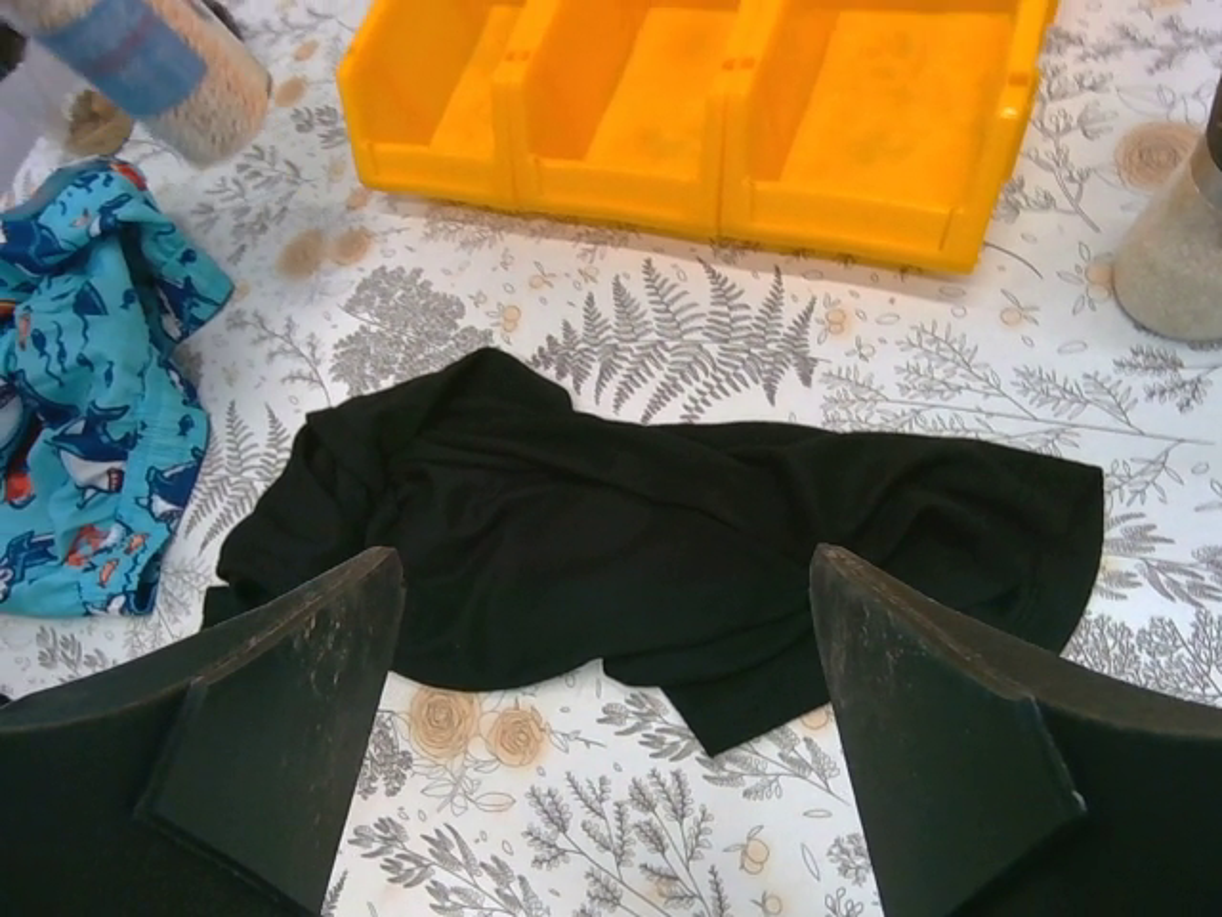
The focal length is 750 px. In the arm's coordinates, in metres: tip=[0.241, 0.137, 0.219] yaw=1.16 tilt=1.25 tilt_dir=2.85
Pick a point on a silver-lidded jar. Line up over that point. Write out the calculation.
Silver-lidded jar: at (1169, 258)
Spot straight below the gripper: (757, 661)
Gap right in the image ~ 0.175 m
Gap up in the image ~ 0.143 m
Image right, in the arm's axes = (cos(yaw), sin(yaw)) = (cos(1.16), sin(1.16)) = (0.399, 0.917)
Image up, in the arm's axes = (-sin(yaw), cos(yaw)) = (-0.917, 0.399)
Move = gap right * image right + gap up * image up = 0.175 * (0.399, 0.917) + 0.143 * (-0.917, 0.399) = (-0.061, 0.218) m
Goal = tip + move = (0.241, 0.137) + (-0.061, 0.218) = (0.180, 0.355) m
Length of the move = sqrt((-0.061)**2 + 0.218**2) = 0.226 m
Lined up before the move (within 0.02 m)? 0.226 >= 0.02, so no
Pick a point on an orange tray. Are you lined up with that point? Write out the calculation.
Orange tray: at (825, 125)
Spot straight below the gripper: (757, 661)
Gap right in the image ~ 0.055 m
Gap up in the image ~ 0.280 m
Image right, in the arm's axes = (cos(yaw), sin(yaw)) = (cos(1.16), sin(1.16)) = (0.399, 0.917)
Image up, in the arm's axes = (-sin(yaw), cos(yaw)) = (-0.917, 0.399)
Move = gap right * image right + gap up * image up = 0.055 * (0.399, 0.917) + 0.280 * (-0.917, 0.399) = (-0.235, 0.162) m
Goal = tip + move = (0.241, 0.137) + (-0.235, 0.162) = (0.006, 0.299) m
Length of the move = sqrt((-0.235)**2 + 0.162**2) = 0.285 m
Lined up (within 0.02 m)? 0.285 >= 0.02, so no
